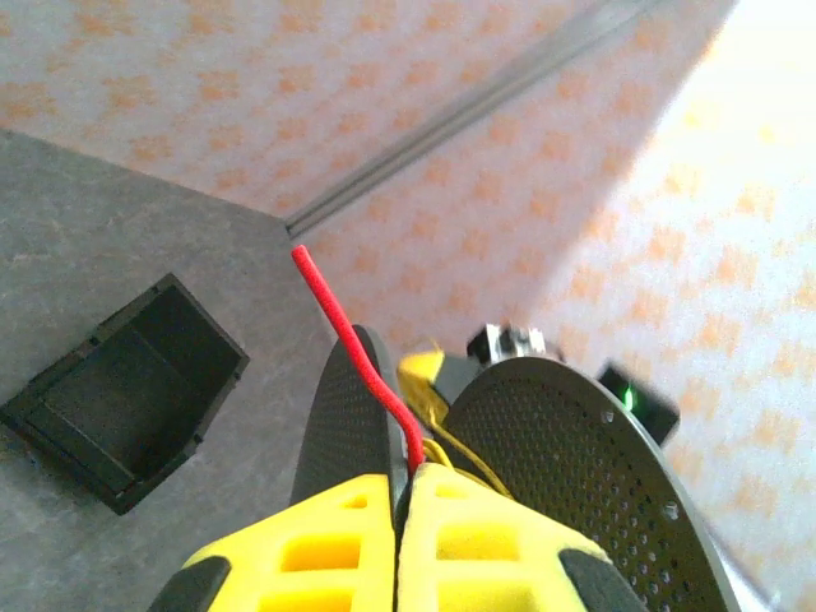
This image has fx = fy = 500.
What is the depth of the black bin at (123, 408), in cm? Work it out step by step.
Real span: about 18.0 cm
Opposite edges: (60, 463), (216, 324)
Span in the image = sqrt((216 - 60)^2 + (463 - 324)^2) = 209 px
Distance from the camera = focal length * real span / span in the image = 500 * 18.0 / 209 = 43.1 cm
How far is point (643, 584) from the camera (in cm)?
12.1
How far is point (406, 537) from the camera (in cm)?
6.7
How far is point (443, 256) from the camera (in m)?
0.855
